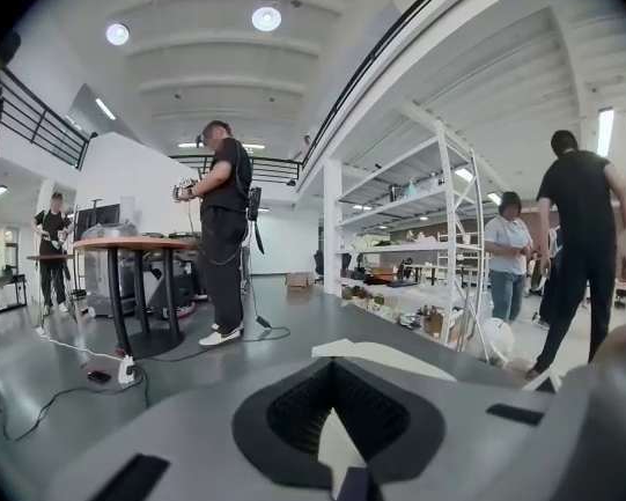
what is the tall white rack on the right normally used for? it's normally used for storing things on its shelves.
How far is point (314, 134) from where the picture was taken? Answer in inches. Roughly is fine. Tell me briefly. About 224 inches.
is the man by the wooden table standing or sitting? standing up
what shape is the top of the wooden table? the table top is round.
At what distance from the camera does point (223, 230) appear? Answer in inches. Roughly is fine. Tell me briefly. Estimated at 44 inches.
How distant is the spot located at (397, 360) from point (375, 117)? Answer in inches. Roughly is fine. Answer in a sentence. It comes to 101 inches.
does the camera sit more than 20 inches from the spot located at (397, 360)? No
